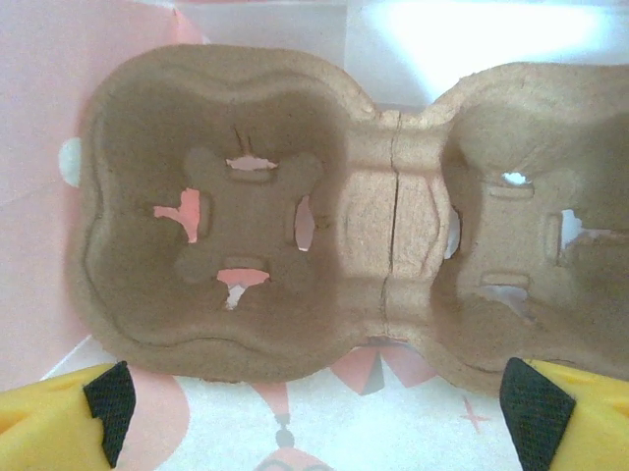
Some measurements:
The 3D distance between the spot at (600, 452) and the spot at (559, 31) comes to 0.181 metres.
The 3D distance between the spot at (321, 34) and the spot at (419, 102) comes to 0.056 metres.
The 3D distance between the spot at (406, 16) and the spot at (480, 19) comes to 0.033 metres.
